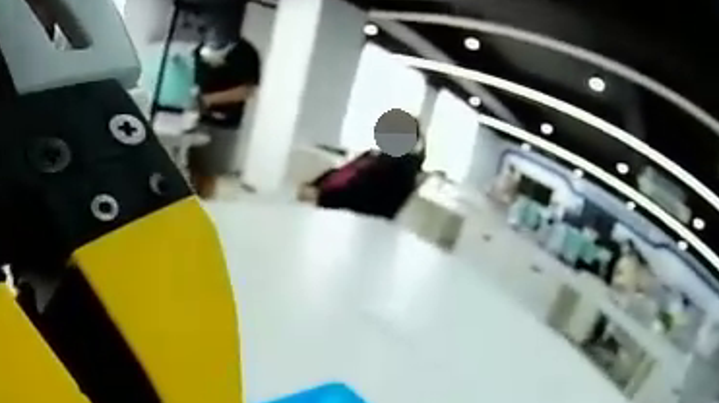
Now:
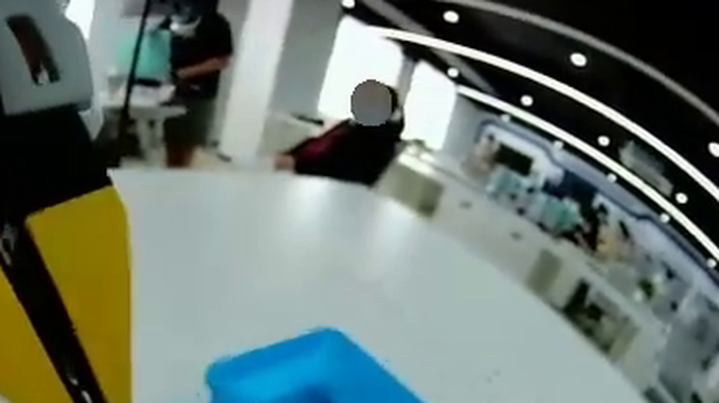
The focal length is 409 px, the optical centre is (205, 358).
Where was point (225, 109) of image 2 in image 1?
[249, 138]
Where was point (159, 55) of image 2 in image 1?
[183, 81]
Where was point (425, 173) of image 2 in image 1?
[446, 205]
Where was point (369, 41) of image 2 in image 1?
[392, 70]
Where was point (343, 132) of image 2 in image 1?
[367, 163]
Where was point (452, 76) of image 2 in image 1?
[474, 105]
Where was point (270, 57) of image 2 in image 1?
[294, 85]
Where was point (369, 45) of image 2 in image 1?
[392, 74]
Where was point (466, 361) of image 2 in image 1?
out of view
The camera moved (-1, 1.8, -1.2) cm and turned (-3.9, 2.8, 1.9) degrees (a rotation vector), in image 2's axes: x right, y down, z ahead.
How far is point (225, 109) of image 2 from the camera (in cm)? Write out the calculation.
Match in image 1: (249, 138)
Lens distortion: too large to triangulate
Depth by eye ≈ 311.6 cm
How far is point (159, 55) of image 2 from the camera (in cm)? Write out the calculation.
Match in image 1: (183, 81)
Lens distortion: too large to triangulate
Depth by eye ≈ 151.4 cm
